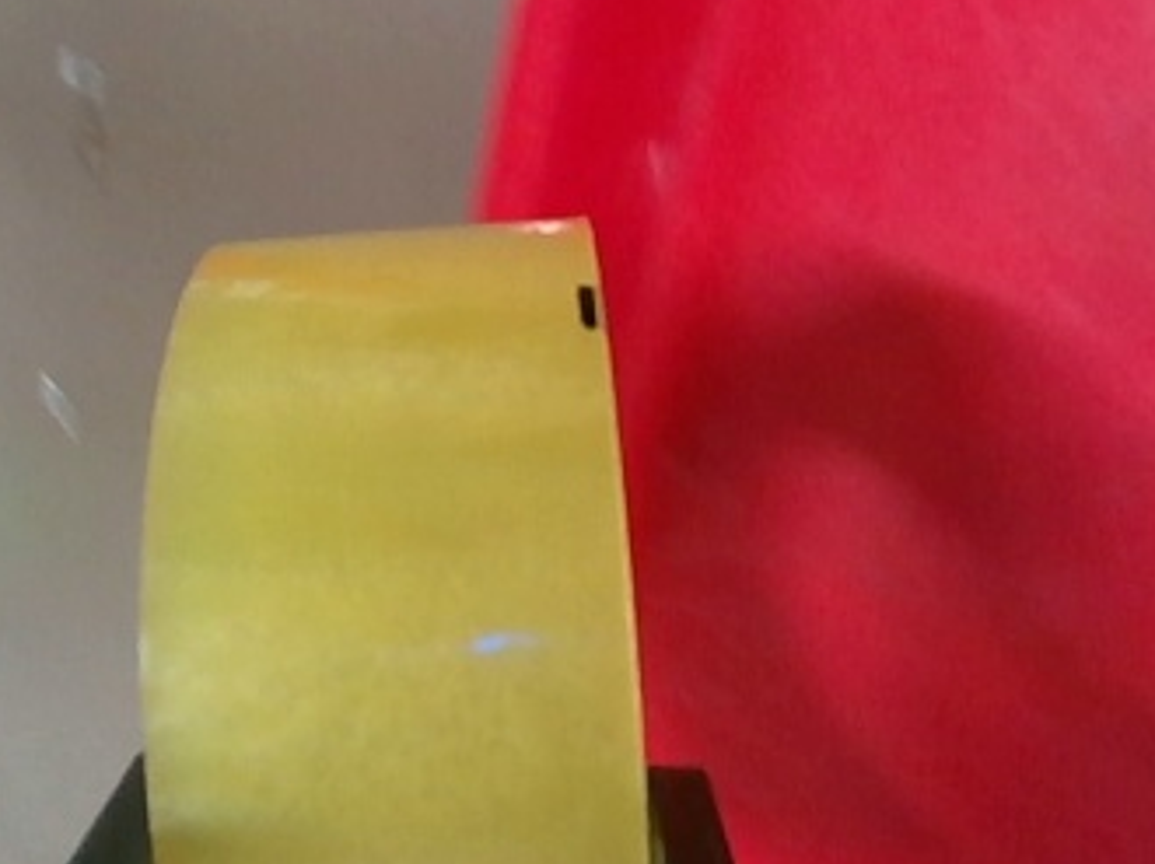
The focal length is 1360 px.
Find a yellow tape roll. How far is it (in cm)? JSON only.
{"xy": [390, 634], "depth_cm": 12.5}
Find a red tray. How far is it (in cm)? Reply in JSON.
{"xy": [1076, 54], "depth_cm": 20.2}
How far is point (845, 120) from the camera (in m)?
0.23
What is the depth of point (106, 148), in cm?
46.4
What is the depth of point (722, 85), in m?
0.26
